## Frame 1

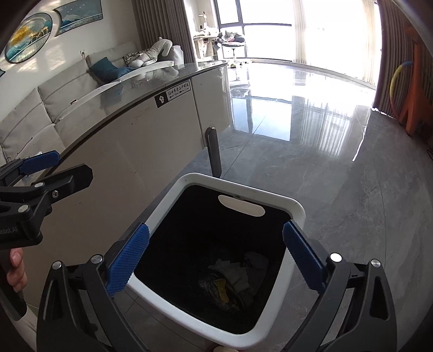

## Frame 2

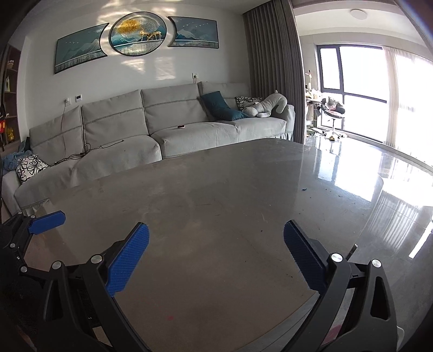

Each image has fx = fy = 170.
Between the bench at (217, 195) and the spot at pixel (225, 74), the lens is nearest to the bench at (217, 195).
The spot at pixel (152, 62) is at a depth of 64.4in.
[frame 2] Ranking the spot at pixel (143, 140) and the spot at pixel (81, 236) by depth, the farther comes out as the spot at pixel (143, 140).
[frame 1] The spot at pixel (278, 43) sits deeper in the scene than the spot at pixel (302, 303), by 84.9in.
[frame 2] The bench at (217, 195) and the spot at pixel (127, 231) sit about 8.9in from each other.
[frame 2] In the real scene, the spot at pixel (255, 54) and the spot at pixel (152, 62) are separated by 64.2in, point to point.
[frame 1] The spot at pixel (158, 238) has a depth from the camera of 9.1in.
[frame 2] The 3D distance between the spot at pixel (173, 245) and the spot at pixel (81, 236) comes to 9.4in.
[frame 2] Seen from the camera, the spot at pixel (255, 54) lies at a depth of 83.2in.
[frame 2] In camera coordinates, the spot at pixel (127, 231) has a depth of 11.7in.
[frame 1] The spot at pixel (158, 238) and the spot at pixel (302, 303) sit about 15.5in from each other.
